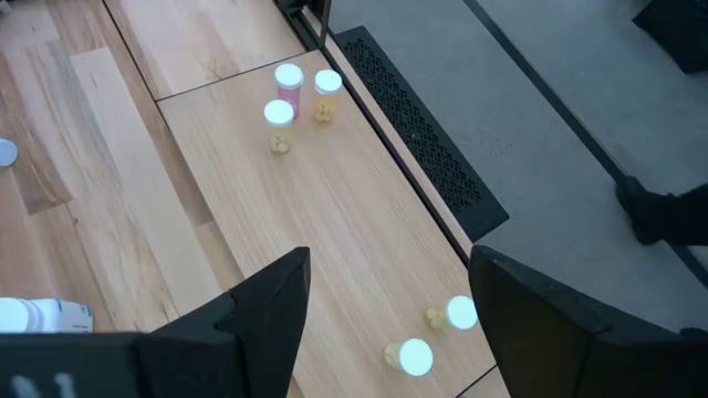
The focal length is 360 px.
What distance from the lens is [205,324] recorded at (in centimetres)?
6.2

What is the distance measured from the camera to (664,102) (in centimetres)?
189.8

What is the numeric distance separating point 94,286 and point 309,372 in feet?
0.738

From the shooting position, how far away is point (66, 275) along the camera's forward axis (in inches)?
13.52

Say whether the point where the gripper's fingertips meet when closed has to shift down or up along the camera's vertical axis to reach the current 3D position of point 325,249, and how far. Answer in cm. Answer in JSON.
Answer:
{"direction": "down", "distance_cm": 2.9}

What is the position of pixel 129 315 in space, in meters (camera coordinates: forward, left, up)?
(0.341, 0.219, -0.110)

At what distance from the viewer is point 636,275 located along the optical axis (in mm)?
1460

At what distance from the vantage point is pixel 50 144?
38.6cm

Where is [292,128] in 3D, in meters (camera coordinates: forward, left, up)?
(0.402, 0.074, 0.081)

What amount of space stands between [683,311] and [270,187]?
1.819 meters

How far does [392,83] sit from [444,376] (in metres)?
0.699

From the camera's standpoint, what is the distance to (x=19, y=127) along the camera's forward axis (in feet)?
1.269

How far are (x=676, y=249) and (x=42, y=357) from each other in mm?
2078

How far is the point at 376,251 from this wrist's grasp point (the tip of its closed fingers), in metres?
0.258

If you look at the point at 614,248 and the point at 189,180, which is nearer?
the point at 189,180

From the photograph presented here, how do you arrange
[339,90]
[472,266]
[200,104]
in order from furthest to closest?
[200,104]
[339,90]
[472,266]

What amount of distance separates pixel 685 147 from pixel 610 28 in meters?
0.802

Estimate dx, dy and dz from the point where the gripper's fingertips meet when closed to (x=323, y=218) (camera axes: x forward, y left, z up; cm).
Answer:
(26.1, 4.7, 0.1)

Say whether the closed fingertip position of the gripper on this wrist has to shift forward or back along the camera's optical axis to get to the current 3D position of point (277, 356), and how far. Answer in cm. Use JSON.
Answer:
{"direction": "back", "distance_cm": 3.2}

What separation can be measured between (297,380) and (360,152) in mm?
239

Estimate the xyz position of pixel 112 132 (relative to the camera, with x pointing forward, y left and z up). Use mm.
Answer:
(405, 281, 79)

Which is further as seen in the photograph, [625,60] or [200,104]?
[625,60]

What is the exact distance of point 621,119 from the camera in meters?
1.788

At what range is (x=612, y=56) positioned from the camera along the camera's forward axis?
196.3 cm

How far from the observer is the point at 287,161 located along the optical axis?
15.19 inches

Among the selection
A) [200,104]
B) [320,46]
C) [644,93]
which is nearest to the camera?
[200,104]

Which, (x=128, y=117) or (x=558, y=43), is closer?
(x=128, y=117)
